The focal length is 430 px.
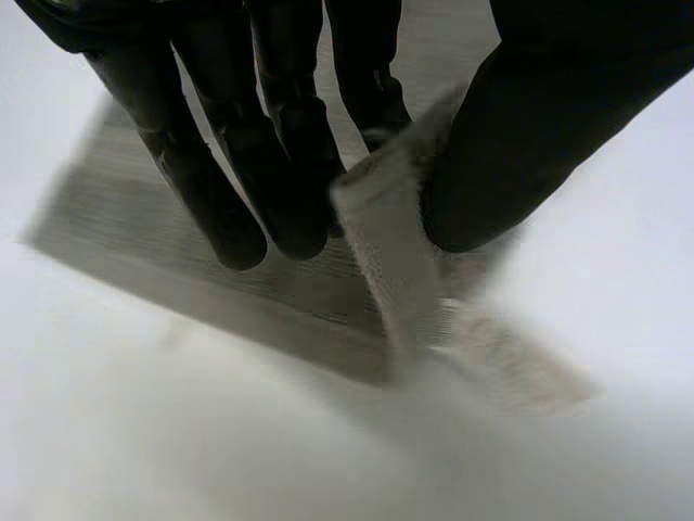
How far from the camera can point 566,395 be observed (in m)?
0.19

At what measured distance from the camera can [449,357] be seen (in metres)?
0.21

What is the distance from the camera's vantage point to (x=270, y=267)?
25.3cm

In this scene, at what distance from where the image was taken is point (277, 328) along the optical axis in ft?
0.80

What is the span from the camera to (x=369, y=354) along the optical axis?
22.7 cm
